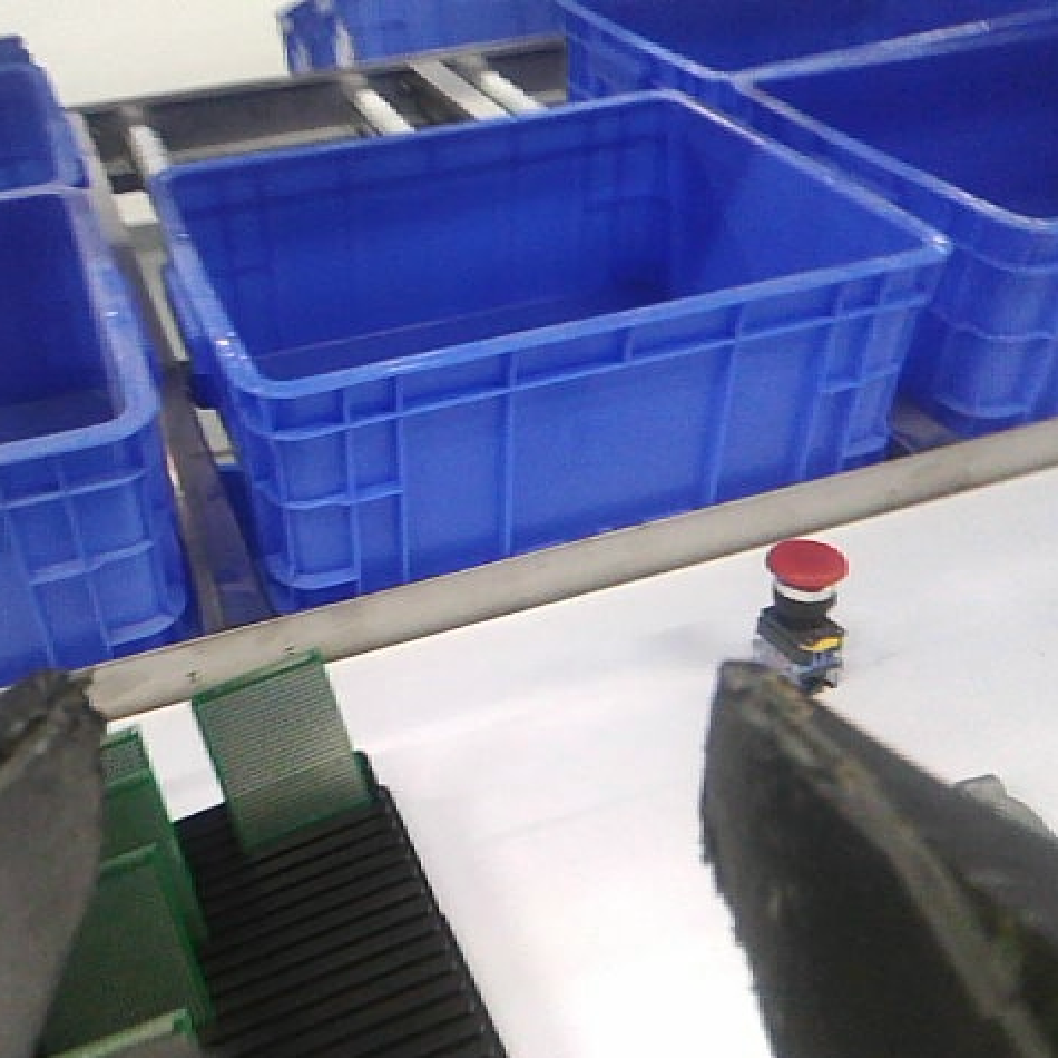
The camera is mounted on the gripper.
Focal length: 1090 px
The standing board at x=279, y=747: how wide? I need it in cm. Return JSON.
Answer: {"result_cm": 5.8}
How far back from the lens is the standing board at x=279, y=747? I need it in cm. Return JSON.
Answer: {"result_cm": 47.3}
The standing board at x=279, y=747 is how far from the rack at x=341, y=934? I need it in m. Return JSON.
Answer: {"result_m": 0.081}
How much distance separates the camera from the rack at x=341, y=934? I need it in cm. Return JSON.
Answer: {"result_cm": 43.1}
